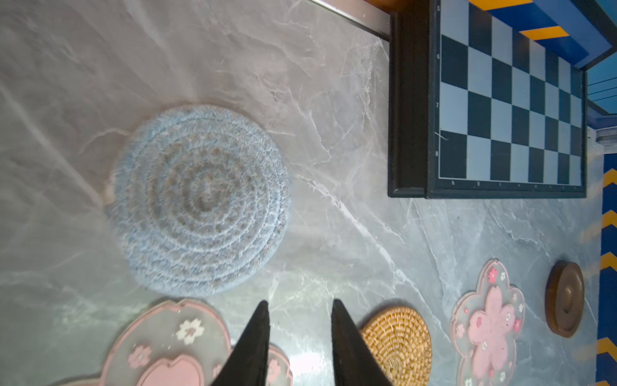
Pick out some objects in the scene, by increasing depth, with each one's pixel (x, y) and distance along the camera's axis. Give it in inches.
1. gray woven round coaster: [197, 200], 5.2 in
2. pink flower coaster: [184, 342], 5.2 in
3. pink flower coaster: [279, 373], 6.2 in
4. black checkered chessboard box: [479, 108], 7.6 in
5. woven rattan coaster: [398, 338], 7.8 in
6. pink flower coaster: [486, 323], 10.2 in

